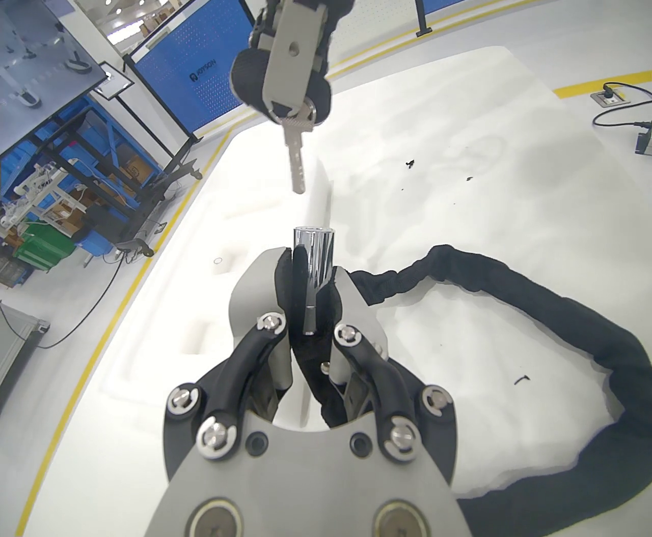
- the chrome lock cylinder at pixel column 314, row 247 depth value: 0.107m.
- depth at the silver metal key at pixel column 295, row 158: 0.135m.
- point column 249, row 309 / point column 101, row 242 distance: 3.091m.
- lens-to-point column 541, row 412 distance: 0.132m.
